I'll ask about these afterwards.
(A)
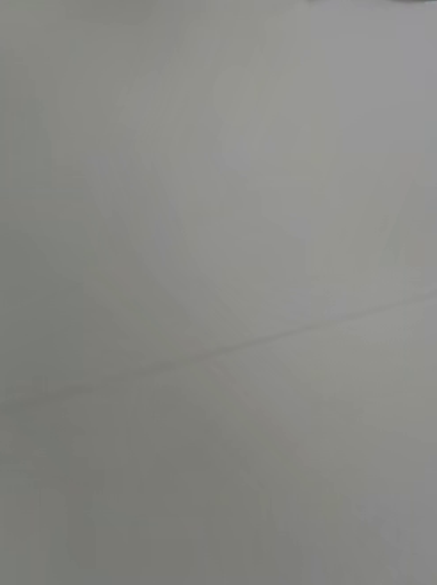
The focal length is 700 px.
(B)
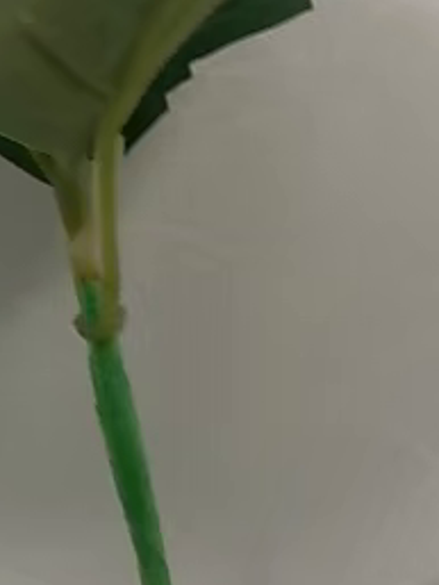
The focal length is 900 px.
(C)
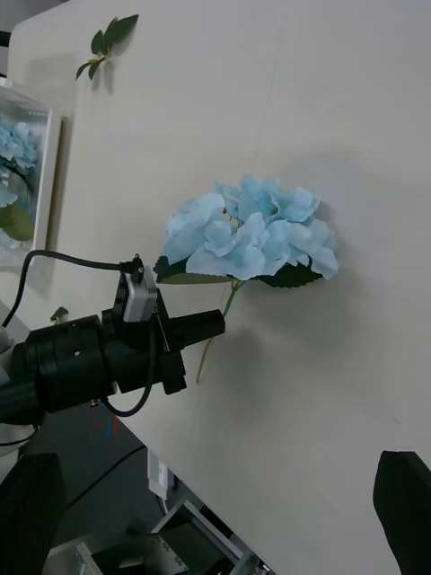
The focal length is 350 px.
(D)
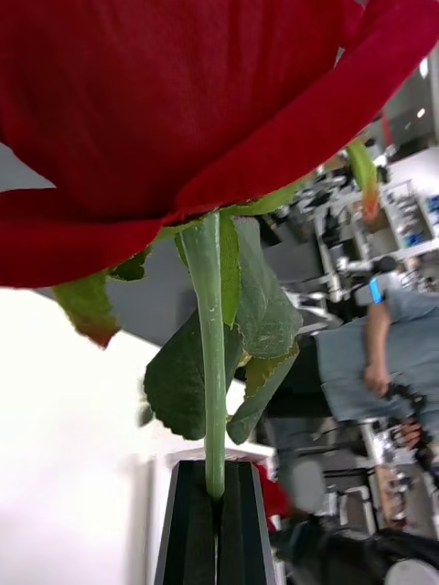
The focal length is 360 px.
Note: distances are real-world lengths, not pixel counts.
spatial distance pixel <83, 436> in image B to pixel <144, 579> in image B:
1.0 inches.
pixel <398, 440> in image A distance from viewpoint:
17.6 inches.
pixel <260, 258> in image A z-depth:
20.6 inches.
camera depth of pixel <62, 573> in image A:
16.4 inches.
